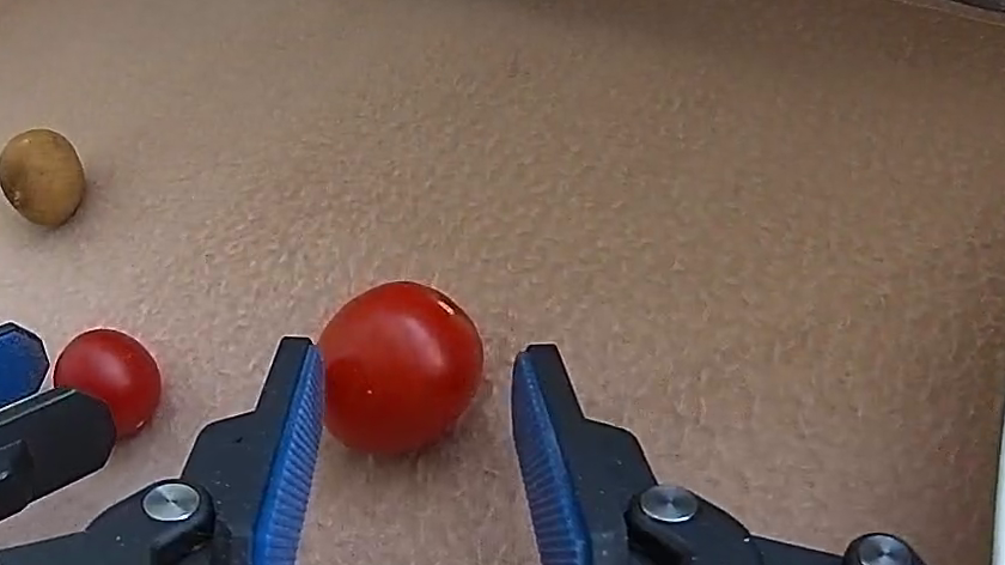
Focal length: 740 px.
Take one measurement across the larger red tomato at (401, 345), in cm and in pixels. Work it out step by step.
Physical span: about 3.2 cm
Edge pixels: (396, 281), (410, 454)
Apparent span = sqrt((410 - 396)^2 + (454 - 281)^2) = 174 px
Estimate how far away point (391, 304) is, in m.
0.13
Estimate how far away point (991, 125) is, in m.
0.13
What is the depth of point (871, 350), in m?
0.12
